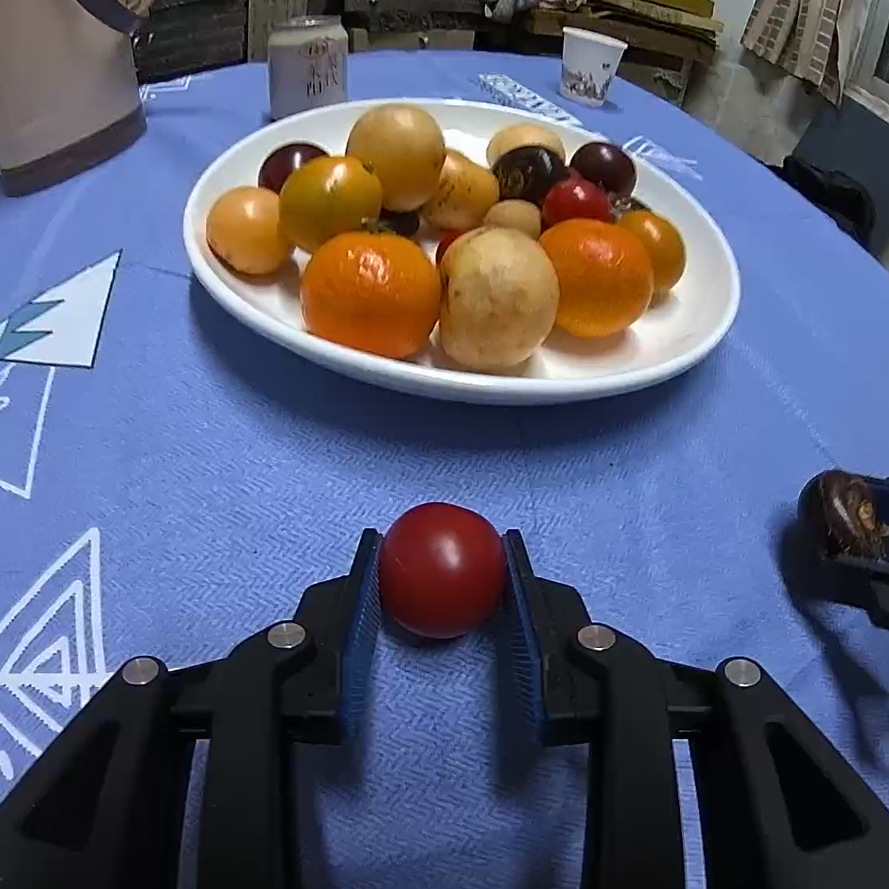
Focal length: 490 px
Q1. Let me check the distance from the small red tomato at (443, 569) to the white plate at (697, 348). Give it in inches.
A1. Approximately 4.4 inches.

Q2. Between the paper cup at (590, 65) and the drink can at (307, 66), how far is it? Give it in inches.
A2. About 12.1 inches, straight-line.

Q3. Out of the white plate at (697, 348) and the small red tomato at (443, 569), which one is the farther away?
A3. That would be the white plate.

